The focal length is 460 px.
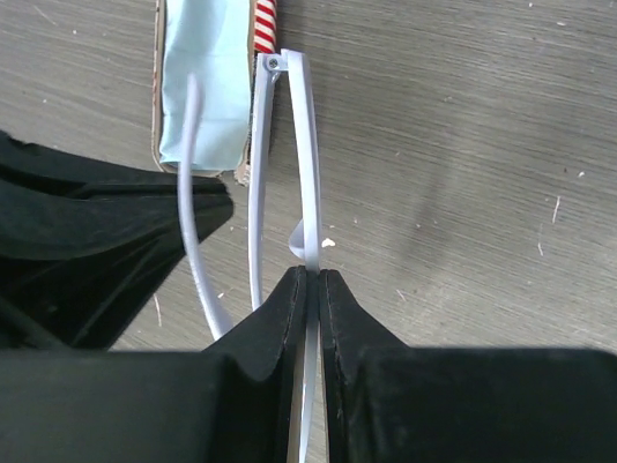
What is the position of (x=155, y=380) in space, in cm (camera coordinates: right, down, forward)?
(-1.1, 1.1, 3.4)

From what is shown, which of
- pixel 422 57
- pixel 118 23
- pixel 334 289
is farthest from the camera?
pixel 118 23

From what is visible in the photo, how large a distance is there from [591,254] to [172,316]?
0.324 m

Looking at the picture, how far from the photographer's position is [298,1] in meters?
0.326

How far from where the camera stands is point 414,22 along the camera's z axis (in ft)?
0.971

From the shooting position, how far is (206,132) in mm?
335

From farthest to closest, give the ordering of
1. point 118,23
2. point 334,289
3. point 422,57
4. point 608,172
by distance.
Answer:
point 118,23 > point 422,57 > point 608,172 > point 334,289

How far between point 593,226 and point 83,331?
274mm

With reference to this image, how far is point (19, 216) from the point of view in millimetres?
99

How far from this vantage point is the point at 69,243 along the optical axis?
0.358 feet

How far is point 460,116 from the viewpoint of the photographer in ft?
0.953

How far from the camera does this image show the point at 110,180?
14.0 cm

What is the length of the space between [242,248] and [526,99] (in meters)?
0.229

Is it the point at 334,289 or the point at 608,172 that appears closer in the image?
the point at 334,289

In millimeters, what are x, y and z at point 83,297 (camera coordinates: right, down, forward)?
(-70, 20, 142)

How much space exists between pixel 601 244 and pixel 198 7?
31.1 centimetres

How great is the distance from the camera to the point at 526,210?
0.281 m

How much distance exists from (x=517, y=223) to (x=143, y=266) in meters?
0.227

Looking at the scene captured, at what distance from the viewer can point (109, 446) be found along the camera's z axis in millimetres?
31

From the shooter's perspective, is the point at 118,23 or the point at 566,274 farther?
the point at 118,23

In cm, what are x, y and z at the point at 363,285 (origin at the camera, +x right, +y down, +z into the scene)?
(4.0, 3.9, 32.8)

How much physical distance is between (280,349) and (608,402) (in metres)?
0.058

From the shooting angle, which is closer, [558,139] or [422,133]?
[558,139]
